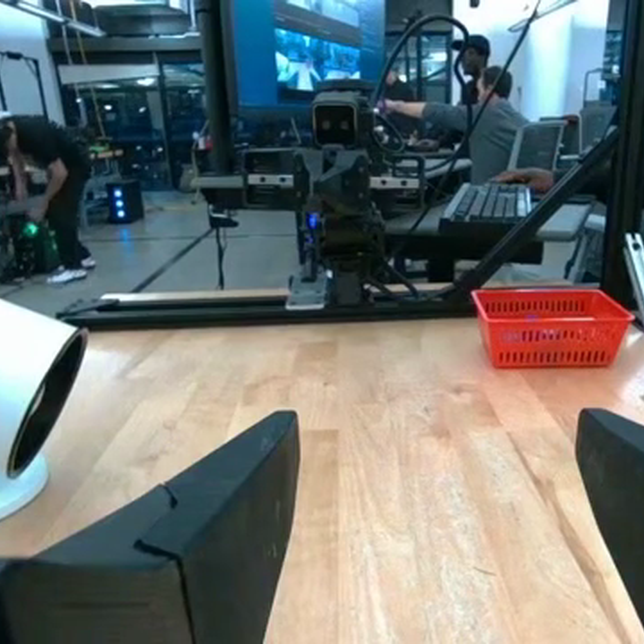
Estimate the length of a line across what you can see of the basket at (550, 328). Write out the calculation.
Physical size: about 14.5 cm
Edges: (482, 329), (625, 329)
Size in pixels = 625 - 482 = 143 px
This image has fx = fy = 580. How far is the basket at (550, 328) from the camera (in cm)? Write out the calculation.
Depth = focal length * physical size / size in pixels = 580 * 14.5 / 143 = 58.8 cm
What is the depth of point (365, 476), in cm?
42.2
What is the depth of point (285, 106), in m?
1.202
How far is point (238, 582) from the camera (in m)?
0.075
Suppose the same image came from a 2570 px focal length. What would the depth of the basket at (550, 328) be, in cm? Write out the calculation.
Depth = focal length * physical size / size in pixels = 2570 * 14.5 / 143 = 260.6 cm
